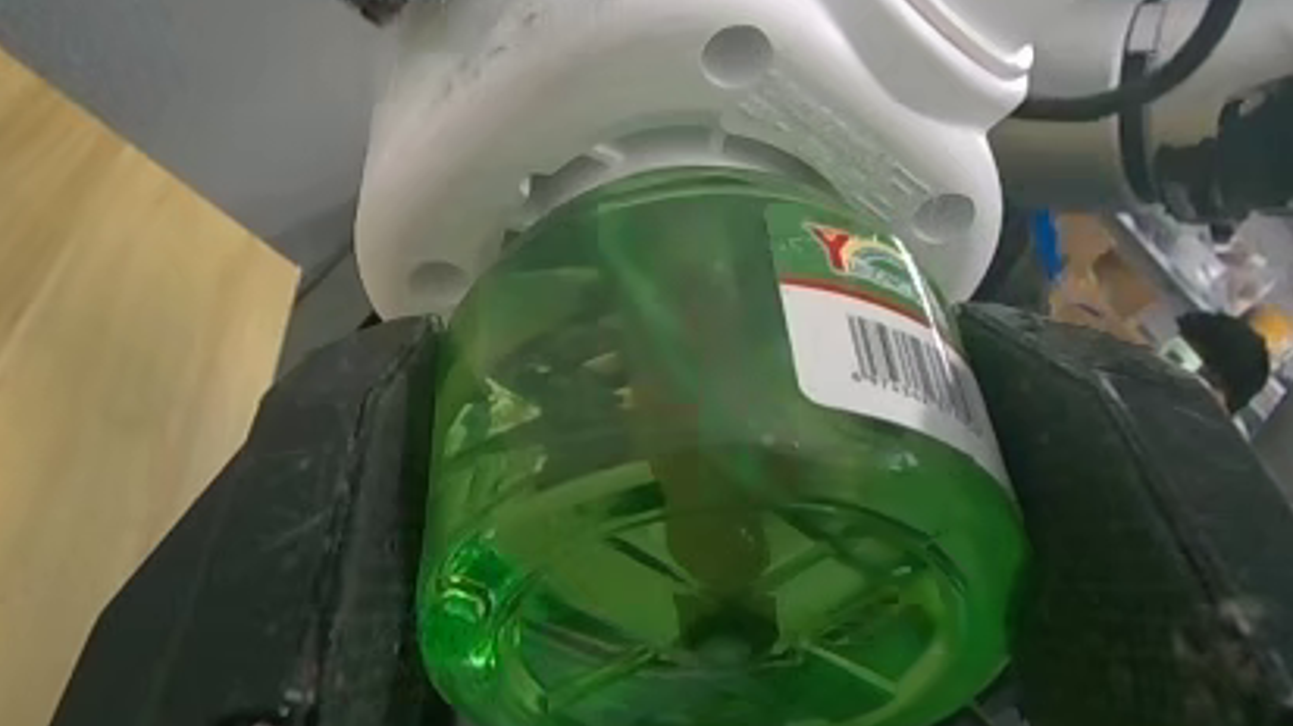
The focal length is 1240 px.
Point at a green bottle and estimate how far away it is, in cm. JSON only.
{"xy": [727, 533], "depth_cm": 7.7}
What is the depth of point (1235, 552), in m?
0.06
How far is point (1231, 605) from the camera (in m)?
0.06
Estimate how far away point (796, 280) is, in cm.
8.3
